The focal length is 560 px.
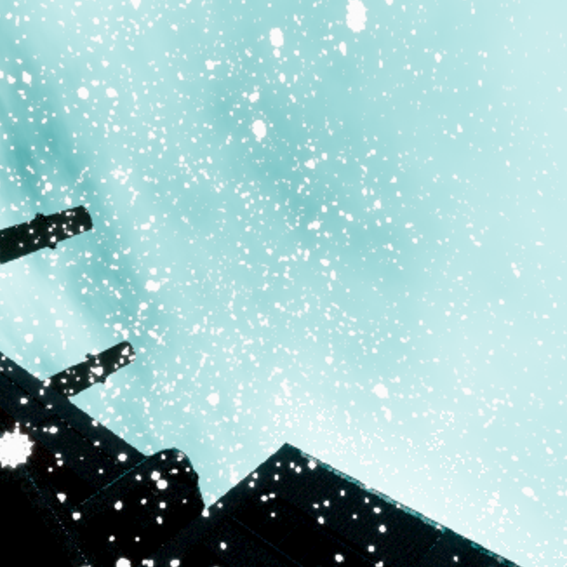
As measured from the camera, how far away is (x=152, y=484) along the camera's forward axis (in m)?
23.9

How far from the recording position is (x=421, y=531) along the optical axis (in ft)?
63.3

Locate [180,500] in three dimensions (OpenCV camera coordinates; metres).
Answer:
(-4.17, 8.90, 22.78)

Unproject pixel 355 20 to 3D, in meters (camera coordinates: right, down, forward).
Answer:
(0.26, -0.94, 2.02)

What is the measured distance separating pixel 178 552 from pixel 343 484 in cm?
669

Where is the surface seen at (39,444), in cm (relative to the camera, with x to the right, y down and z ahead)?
(-1210, 810, 2832)

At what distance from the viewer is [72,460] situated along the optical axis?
2675 cm

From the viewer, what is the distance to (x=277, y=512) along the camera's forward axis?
21455 mm

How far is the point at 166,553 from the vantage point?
20.2 metres

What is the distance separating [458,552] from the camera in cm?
1806

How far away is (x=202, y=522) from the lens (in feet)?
69.6

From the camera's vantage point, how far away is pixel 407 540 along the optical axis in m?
19.1

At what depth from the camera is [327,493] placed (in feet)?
71.2
